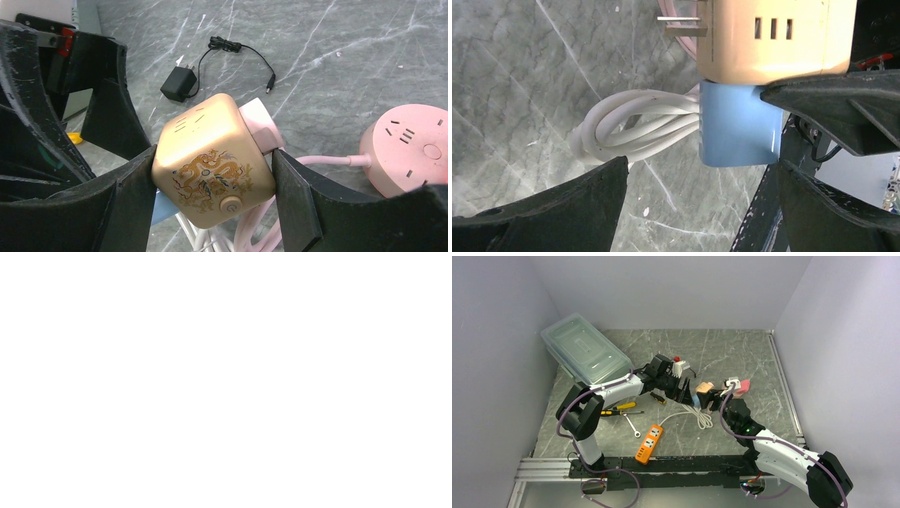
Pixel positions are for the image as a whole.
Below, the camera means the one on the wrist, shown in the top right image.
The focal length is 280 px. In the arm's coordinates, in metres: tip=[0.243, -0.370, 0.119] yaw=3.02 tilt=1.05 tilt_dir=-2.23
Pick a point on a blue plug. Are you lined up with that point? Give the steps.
Blue plug: at (738, 126)
Spot straight below the gripper: (701, 163)
Error right in the image ~ -0.001 m
Error up in the image ~ 0.021 m
Image right, in the arm's axes = (cos(yaw), sin(yaw)) = (cos(3.02), sin(3.02)) = (-0.993, 0.121)
Image up, in the arm's axes = (-sin(yaw), cos(yaw)) = (-0.121, -0.993)
Move = error right * image right + error up * image up = -0.001 * (-0.993, 0.121) + 0.021 * (-0.121, -0.993) = (-0.002, -0.021) m
New position = tip + move = (0.243, -0.370) + (-0.002, -0.021) = (0.241, -0.391) m
Length of the move = sqrt((-0.002)**2 + (-0.021)**2) = 0.021 m
Lined up (within 0.02 m)? 0.021 >= 0.02, so no
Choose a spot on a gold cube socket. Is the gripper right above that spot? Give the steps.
Gold cube socket: at (774, 28)
Spot straight below the gripper: (701, 163)
Error right in the image ~ -0.008 m (as if seen from straight overhead; perspective puts the point's pixel right of the landing spot)
Error up in the image ~ 0.058 m
Image right, in the arm's axes = (cos(yaw), sin(yaw)) = (cos(3.02), sin(3.02)) = (-0.993, 0.121)
Image up, in the arm's axes = (-sin(yaw), cos(yaw)) = (-0.121, -0.993)
Move = error right * image right + error up * image up = -0.008 * (-0.993, 0.121) + 0.058 * (-0.121, -0.993) = (0.001, -0.059) m
New position = tip + move = (0.243, -0.370) + (0.001, -0.059) = (0.244, -0.429) m
Length of the move = sqrt(0.001**2 + (-0.059)**2) = 0.059 m
Lined up (within 0.02 m)? 0.059 >= 0.02, so no
